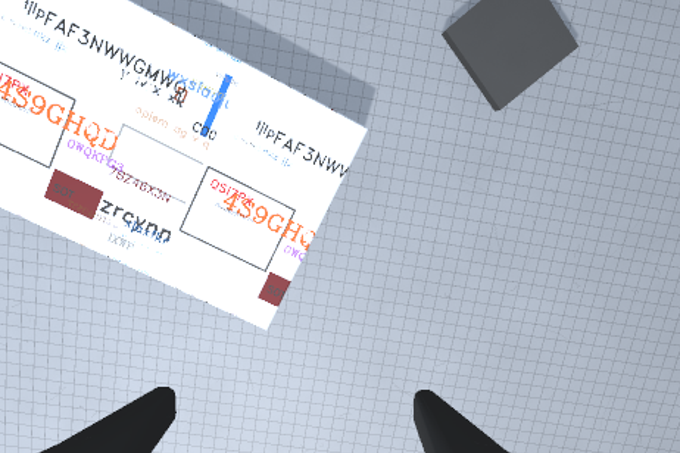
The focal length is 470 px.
Input: Along the line the hand is pointing, how far ahead of the fingertips does the tile near <510, 38> lie? Give it in centimetres.
Output: Approximately 16.8 centimeters
Input: Along the line the hand is pointing, how far ahead of the fingertips does the box near <80, 111> lie? Give it in centimetres.
Output: Approximately 14.0 centimeters
Input: Along the line the hand is pointing, how far ahead of the fingertips does the spot at pixel <199, 428> lie? Give it in centimetres.
Output: Approximately 18.0 centimeters
Input: Along the line the hand is pointing, how far ahead of the fingertips does the spot at pixel <158, 211> lie? Give it in centimetres.
Output: Approximately 14.4 centimeters
Input: Where do I need to move, side to side and up and down, to be pointing at the tile near <510, 38>? Give it in centimetres.
Output: Right: 10.8 centimeters, then up: 13.7 centimeters
Input: You're looking through the wrist camera. How would you move to aim straight at the box near <80, 111>? Give it in centimetres.
Output: Left: 12.3 centimeters, then up: 9.4 centimeters
Input: Tell me if the tool tip is pointed at the spot at pixel <199, 428> with no more than 5 centimeters of miss. (Y/N)
Output: N
Input: Side offset from my fingertips to the spot at pixel <158, 211>? Give it in centimetres.
Output: Left: 8.7 centimeters
